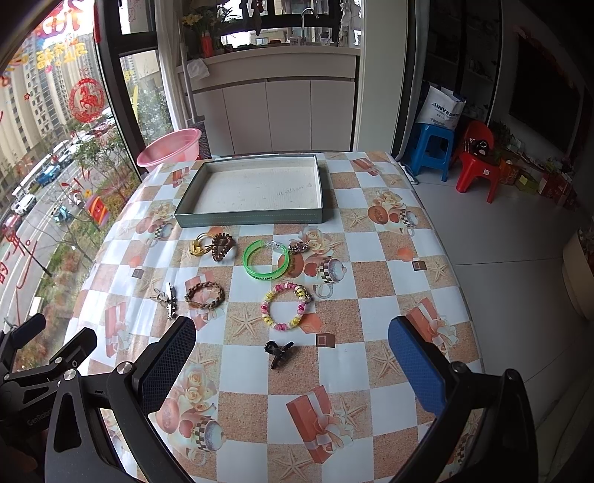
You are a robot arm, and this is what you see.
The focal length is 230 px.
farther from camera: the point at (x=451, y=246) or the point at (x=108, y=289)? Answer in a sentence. Comparing the point at (x=108, y=289) and the point at (x=451, y=246), the more distant object is the point at (x=451, y=246).
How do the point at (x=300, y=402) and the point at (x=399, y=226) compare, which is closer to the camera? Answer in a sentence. Of the point at (x=300, y=402) and the point at (x=399, y=226), the lower depth value goes to the point at (x=300, y=402).
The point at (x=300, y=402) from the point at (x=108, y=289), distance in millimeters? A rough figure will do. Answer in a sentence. Going straight from the point at (x=300, y=402) to the point at (x=108, y=289) covers 393 mm.
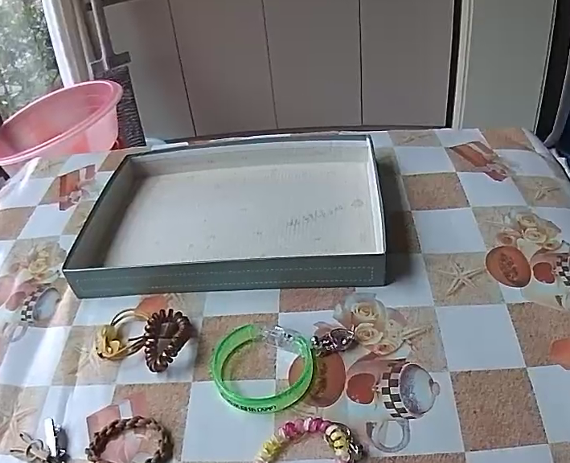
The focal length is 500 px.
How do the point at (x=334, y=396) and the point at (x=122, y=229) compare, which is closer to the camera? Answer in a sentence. Of the point at (x=334, y=396) and the point at (x=122, y=229), the lower depth value goes to the point at (x=334, y=396).
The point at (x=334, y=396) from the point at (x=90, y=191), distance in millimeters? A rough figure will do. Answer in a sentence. Going straight from the point at (x=334, y=396) to the point at (x=90, y=191) covers 417 mm.
